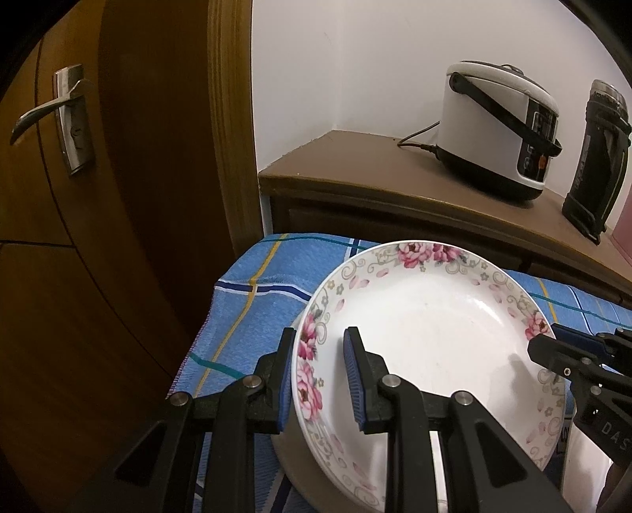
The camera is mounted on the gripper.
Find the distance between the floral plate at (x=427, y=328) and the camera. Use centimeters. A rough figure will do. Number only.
15
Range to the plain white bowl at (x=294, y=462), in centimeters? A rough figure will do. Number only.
9
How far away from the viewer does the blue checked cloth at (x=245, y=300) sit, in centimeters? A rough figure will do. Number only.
20
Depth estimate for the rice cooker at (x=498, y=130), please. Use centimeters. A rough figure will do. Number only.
21
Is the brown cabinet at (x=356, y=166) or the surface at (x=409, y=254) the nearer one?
surface at (x=409, y=254)
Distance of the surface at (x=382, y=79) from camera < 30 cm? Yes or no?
No.
